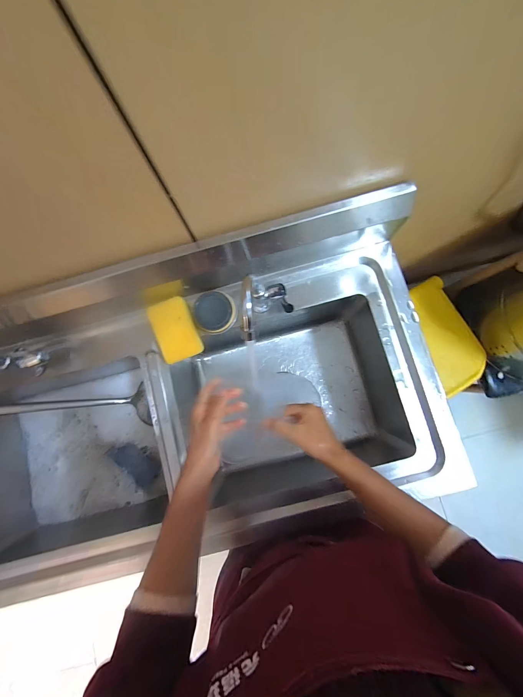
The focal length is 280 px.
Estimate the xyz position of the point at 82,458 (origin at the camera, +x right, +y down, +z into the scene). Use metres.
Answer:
(-0.438, 0.270, 0.679)

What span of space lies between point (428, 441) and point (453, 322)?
468 mm

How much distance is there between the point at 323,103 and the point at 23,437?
0.995 m

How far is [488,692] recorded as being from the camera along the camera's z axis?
154 mm

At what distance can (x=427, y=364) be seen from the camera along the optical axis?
0.498m

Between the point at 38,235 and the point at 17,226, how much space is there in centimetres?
5.0

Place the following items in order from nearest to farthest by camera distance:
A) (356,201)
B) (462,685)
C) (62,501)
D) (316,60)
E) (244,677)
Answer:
(462,685) → (244,677) → (356,201) → (316,60) → (62,501)

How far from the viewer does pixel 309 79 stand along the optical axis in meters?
0.528

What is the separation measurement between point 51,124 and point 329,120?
75.3 centimetres

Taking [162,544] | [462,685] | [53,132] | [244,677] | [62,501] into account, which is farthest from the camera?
[53,132]

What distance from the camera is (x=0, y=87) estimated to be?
2.187 ft

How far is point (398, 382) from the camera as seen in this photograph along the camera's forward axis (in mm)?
502

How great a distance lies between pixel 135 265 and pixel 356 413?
1.874 ft

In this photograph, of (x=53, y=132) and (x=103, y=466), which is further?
(x=53, y=132)

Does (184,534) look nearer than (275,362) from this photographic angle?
Yes

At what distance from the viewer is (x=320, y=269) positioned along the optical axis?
1.758ft

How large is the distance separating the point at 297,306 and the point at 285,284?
0.051 m

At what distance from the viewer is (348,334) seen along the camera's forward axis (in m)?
0.687

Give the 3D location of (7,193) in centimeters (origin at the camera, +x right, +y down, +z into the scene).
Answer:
(-63.8, -39.0, 69.6)

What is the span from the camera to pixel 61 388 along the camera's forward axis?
0.645 metres

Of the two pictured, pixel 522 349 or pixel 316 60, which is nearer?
pixel 316 60

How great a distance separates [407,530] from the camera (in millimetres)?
330

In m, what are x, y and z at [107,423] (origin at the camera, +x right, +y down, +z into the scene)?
(-0.377, 0.184, 0.680)
